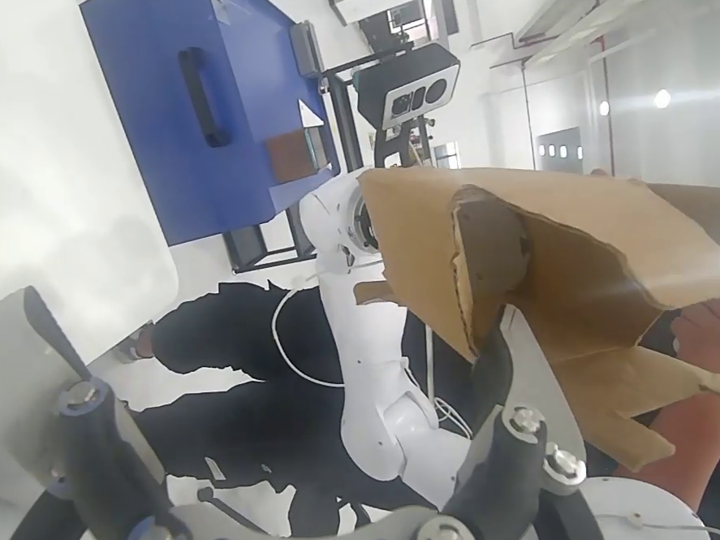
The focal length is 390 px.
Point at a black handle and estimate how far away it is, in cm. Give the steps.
Location: (191, 59)
Edge pixels: (187, 48), (219, 147)
Size in pixels = sqrt((219 - 187)^2 + (147 - 48)^2) = 104 px
True size ≈ 14.3 cm
Distance from the camera = focal length * true size / size in pixels = 390 * 14.3 / 104 = 53.6 cm
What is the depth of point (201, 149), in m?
0.597
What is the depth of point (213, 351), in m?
0.957
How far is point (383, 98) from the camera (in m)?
0.252
